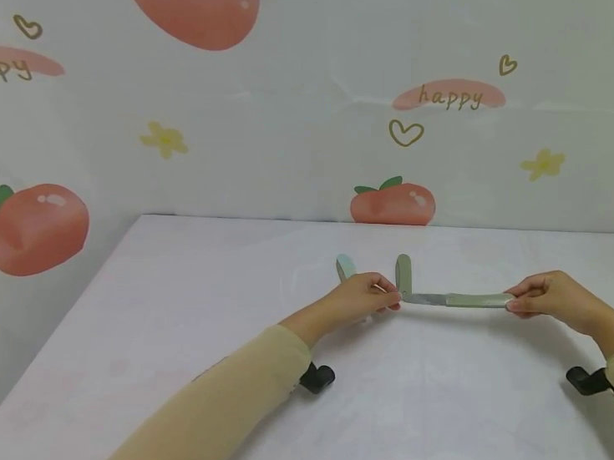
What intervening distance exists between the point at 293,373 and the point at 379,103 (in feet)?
1.333

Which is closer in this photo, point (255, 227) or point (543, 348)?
point (543, 348)

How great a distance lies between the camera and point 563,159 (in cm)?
56.5

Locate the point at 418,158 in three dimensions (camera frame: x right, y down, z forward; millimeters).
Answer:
(180, -129, 609)

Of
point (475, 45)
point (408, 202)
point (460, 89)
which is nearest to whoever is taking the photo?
point (475, 45)

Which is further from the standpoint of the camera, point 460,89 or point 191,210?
point 191,210

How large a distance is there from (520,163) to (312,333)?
0.437 metres

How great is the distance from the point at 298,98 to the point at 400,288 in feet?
1.179

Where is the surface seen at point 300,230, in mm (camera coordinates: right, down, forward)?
(-9, 1, 750)

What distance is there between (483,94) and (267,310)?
480 millimetres

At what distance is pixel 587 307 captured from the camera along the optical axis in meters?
0.439

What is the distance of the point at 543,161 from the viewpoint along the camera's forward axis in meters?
0.573

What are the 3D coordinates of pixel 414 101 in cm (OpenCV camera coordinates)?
(15.0, -20.4, 52.8)

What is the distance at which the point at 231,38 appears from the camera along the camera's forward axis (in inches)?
20.32

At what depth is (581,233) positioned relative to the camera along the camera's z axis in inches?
26.44

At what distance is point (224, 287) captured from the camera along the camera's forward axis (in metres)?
0.660

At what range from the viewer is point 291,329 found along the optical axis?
0.474m

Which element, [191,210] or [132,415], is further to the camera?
[191,210]

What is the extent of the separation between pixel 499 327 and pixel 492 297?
5.8 cm

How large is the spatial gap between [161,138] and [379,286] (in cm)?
42.9

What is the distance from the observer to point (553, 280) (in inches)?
19.28

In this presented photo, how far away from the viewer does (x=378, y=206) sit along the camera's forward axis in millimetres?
705

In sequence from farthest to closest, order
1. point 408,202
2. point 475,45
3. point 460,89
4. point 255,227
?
point 255,227, point 408,202, point 460,89, point 475,45
